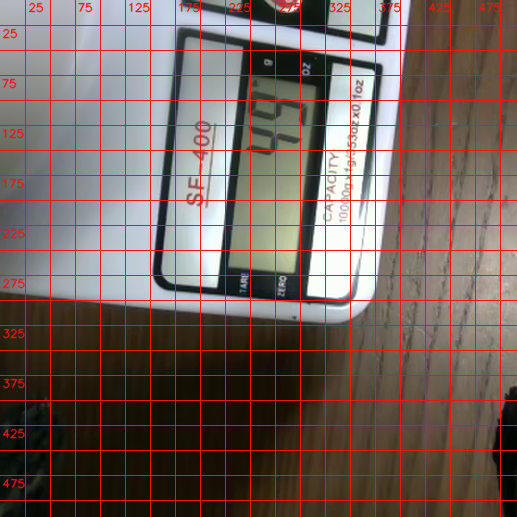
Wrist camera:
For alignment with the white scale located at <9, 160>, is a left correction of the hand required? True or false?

True.

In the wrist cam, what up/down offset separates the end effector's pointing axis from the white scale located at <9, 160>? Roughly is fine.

Up: 5 centimeters.

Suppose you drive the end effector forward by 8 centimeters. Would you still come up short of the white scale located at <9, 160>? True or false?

False.

